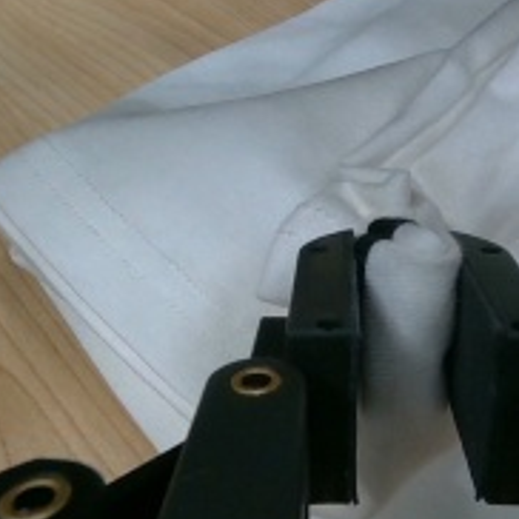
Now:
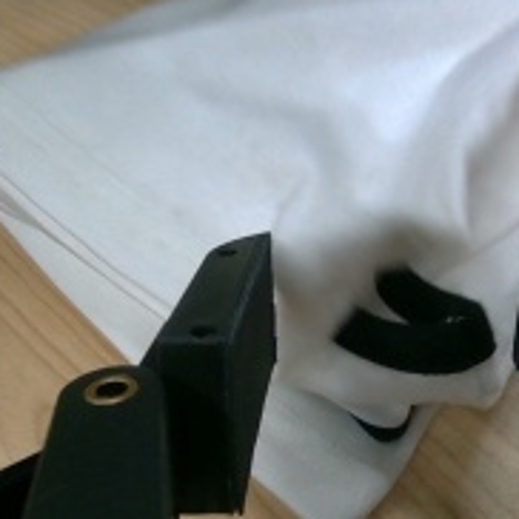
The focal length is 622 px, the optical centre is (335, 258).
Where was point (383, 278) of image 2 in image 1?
moved
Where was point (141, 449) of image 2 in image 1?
on the gripper
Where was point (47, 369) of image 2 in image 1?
hidden
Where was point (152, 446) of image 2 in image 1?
on the gripper
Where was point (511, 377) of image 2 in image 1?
out of view
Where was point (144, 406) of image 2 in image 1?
on the gripper
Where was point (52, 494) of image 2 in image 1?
on the gripper
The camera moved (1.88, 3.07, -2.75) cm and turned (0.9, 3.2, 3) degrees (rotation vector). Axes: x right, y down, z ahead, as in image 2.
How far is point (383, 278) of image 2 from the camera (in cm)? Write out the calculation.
In image 1: it moved, so can't triangulate
Estimated depth ≈ 14.3 cm
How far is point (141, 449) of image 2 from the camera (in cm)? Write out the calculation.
In image 1: it moves with the camera, so can't triangulate
Estimated depth ≈ 6.0 cm
